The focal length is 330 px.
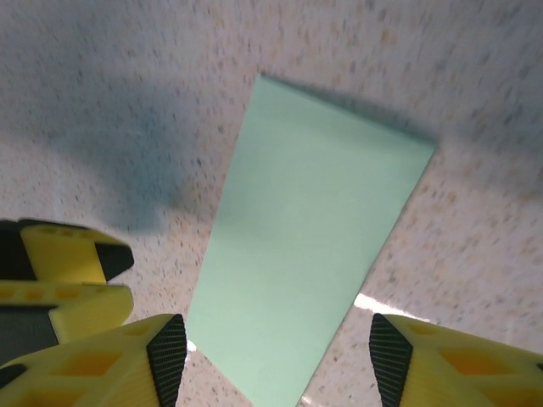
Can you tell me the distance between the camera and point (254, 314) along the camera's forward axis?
0.21 metres

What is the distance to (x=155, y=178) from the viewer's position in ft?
0.76

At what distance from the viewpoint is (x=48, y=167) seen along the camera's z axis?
309 millimetres

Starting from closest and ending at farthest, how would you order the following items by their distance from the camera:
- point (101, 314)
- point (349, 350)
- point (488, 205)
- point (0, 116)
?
point (488, 205)
point (101, 314)
point (349, 350)
point (0, 116)

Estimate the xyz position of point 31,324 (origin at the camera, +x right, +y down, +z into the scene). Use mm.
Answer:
(-96, 47, 131)

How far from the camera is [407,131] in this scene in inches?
5.51

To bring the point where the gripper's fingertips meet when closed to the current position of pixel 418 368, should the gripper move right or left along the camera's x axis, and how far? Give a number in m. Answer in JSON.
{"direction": "right", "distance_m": 0.027}

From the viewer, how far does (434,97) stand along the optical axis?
0.434 feet

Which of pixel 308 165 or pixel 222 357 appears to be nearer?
pixel 308 165

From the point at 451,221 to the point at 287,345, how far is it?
11.7 cm

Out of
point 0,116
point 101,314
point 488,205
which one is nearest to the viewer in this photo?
point 488,205

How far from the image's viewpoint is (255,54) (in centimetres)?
17.1

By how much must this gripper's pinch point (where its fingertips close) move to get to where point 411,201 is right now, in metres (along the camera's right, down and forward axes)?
(0.059, -0.037, 0.052)

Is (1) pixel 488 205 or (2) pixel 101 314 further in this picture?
(2) pixel 101 314

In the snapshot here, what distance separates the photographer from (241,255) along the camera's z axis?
0.665 feet

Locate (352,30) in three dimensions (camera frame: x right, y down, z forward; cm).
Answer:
(3.5, -7.7, 14.4)

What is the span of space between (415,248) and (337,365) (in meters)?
0.08

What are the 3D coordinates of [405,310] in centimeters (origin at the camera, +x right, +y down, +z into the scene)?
(6.2, 4.9, 15.5)

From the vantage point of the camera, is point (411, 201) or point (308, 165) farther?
point (308, 165)

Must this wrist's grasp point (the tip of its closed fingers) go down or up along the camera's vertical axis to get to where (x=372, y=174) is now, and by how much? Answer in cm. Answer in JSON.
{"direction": "up", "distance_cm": 4.9}

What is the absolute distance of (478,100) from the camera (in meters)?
0.12

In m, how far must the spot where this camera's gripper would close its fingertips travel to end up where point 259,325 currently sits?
0.12

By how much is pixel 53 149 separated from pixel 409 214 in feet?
1.00

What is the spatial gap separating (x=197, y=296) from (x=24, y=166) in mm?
250

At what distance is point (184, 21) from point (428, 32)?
0.13 metres

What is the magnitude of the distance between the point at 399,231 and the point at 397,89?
0.202ft

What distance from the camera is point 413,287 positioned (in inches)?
5.95
